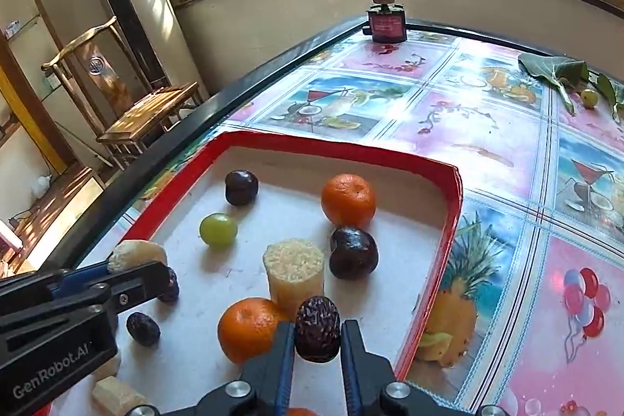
If the photo is flipped horizontally, on which side of the wrinkled dark date would the green grape at pixel (218, 231) appear: right or left? right
Swinging the camera left or right would put the green grape at pixel (218, 231) farther from the centre of view. Which is it? right
In 'the small dark red bottle at pixel (387, 21) is ___ the camera than the wrinkled dark date', which phrase, closer to or farther from, would make the sentence wrong? closer to
Suppose a depth-based mist overlay is applied to the picture. Which of the dark plum or the small dark red bottle at pixel (387, 21) would be hidden more by the mist? the small dark red bottle
If you average the pixel positions of the small dark red bottle at pixel (387, 21) and the thick cane cylinder at pixel (293, 270), is the result to the left or right of the thick cane cylinder at pixel (293, 270)? right
